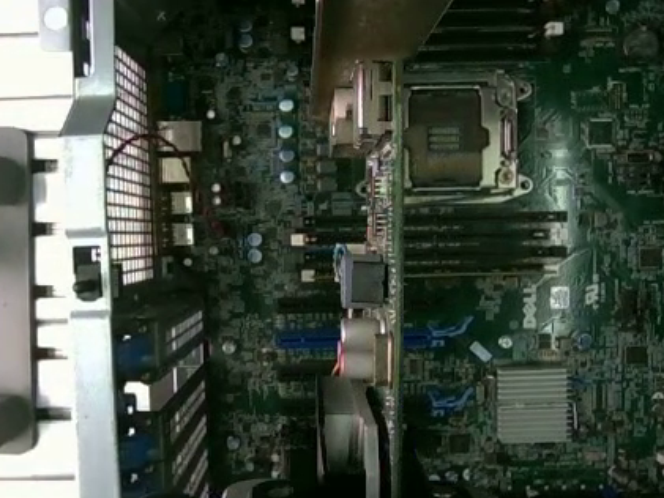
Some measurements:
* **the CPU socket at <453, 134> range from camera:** 37 cm
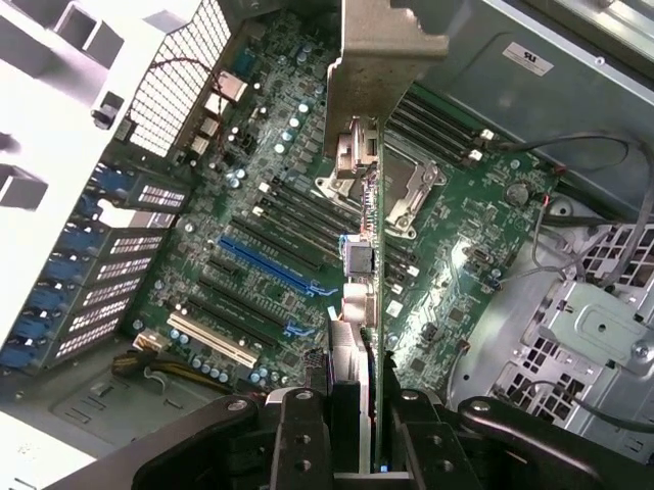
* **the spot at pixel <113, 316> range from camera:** 34 cm
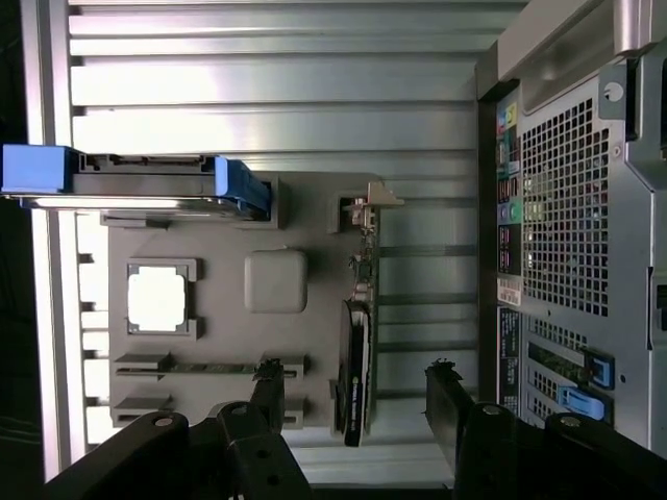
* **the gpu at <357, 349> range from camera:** 26 cm
